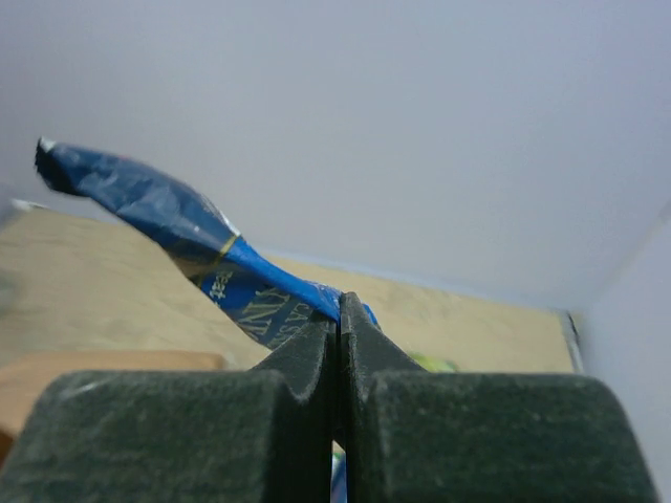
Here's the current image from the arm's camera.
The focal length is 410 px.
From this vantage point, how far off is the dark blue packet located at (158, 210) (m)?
about 0.114 meters

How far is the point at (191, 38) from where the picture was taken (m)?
about 0.578 meters

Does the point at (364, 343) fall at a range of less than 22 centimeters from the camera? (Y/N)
Y

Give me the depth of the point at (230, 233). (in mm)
about 122 millimeters

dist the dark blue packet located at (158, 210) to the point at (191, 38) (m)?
about 0.575 meters

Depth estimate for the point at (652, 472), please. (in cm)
about 53.7 centimeters

